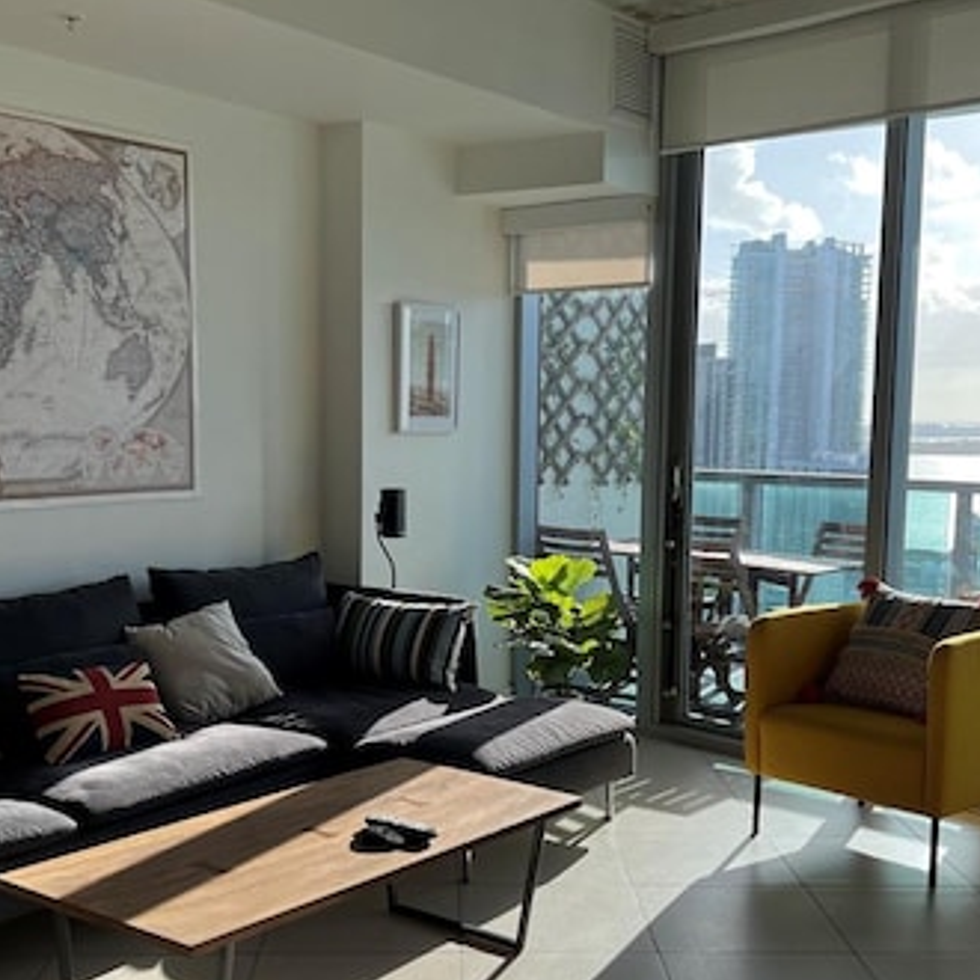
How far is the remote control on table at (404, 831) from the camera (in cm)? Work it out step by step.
Edges: (363, 826), (437, 837)
Physical span ≈ 17.3 cm
Apparent span = √((437 - 363)² + (837 - 826)²) = 75 px
Focal length ≈ 1330 px
Depth = focal length × physical span / apparent span = 1330 × 17.3 / 75 = 306.8 cm
